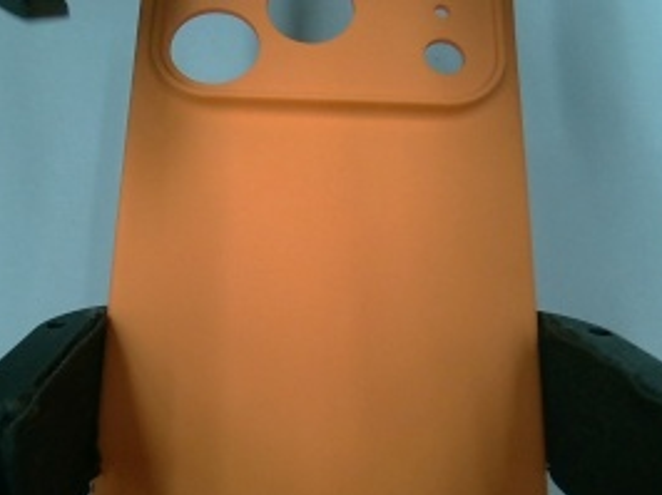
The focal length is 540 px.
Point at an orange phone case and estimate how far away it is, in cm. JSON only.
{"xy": [319, 424], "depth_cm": 7.8}
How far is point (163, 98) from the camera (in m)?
0.089
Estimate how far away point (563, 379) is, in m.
0.076
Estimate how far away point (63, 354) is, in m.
0.071
